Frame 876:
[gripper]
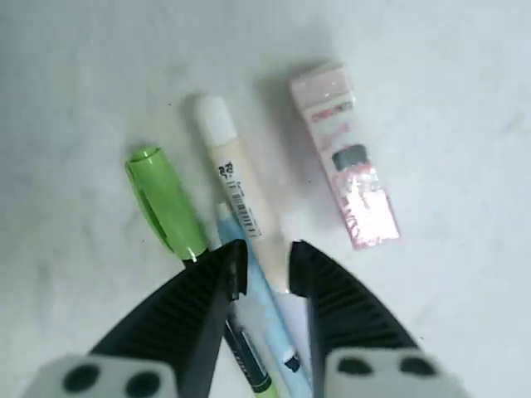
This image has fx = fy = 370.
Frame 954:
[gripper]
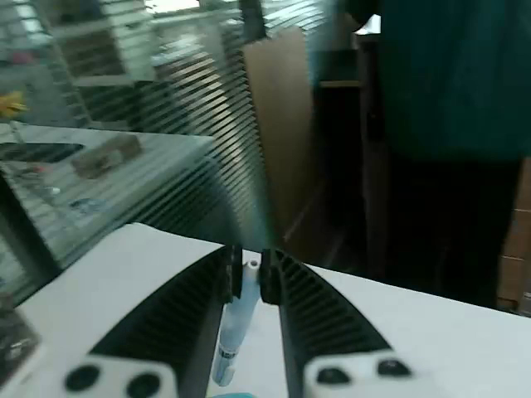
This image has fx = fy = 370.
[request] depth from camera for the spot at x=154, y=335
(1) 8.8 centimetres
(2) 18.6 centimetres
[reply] (1)
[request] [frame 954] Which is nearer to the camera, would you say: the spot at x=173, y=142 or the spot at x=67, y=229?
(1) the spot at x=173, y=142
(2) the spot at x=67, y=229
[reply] (2)
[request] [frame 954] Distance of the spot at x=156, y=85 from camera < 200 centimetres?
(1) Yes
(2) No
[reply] (1)
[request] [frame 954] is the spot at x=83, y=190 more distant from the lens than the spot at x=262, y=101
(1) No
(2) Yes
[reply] (1)
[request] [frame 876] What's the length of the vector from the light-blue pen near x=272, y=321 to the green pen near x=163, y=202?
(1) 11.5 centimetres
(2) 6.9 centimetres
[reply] (2)
